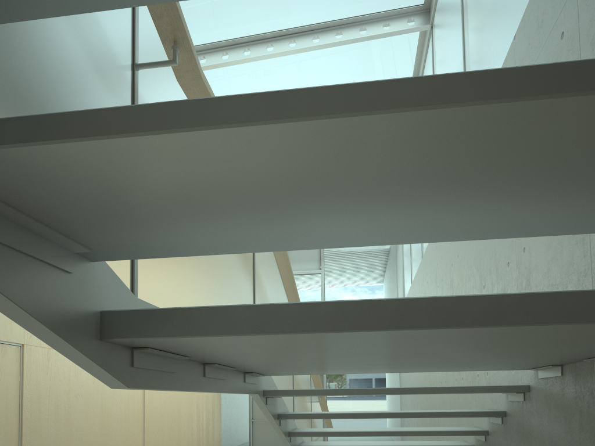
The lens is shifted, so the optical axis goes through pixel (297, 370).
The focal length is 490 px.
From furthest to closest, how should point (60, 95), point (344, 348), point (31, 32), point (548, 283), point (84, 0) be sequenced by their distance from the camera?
point (548, 283) → point (344, 348) → point (60, 95) → point (31, 32) → point (84, 0)

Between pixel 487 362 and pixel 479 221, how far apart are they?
128 cm

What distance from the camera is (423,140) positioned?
61cm

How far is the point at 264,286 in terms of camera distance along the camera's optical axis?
3.16 m

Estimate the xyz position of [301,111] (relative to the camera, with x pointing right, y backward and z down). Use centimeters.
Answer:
(0, -56, -29)

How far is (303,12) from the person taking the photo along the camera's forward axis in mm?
6012

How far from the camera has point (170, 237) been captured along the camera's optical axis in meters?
0.95

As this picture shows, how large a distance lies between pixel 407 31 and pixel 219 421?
9.48m

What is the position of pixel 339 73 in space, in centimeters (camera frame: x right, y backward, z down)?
(61, -726, -437)

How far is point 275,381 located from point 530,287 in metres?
1.72

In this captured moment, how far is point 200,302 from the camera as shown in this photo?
75.2 inches

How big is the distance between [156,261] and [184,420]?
9.28m

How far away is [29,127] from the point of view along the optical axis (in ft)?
1.98

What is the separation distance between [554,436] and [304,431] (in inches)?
77.6

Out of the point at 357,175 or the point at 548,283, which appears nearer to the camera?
the point at 357,175

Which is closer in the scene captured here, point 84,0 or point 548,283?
point 84,0

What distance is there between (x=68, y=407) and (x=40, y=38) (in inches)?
238

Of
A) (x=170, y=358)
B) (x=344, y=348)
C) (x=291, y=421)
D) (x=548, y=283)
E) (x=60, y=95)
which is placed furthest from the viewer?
(x=291, y=421)

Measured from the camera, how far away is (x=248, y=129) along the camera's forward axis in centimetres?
58

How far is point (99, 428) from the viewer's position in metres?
7.09

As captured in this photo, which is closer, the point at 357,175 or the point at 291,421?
the point at 357,175

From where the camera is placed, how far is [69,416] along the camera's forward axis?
21.0 feet

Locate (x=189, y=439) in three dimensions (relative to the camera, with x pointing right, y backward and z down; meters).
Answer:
(-2.35, -10.71, 1.49)
